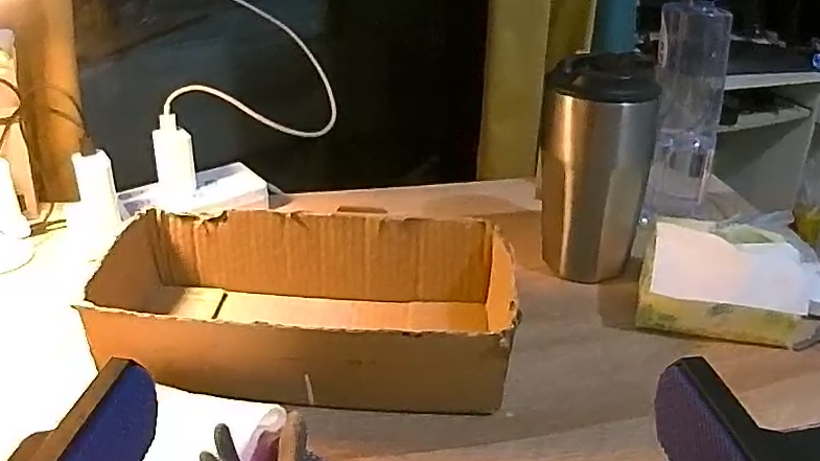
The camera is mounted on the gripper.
Which way the cardboard box near (288, 307) moves to reach the steel tumbler near (596, 100), left or right in the image: right.
Vertical direction of the cardboard box near (288, 307) from the steel tumbler near (596, 100) in the frame: down
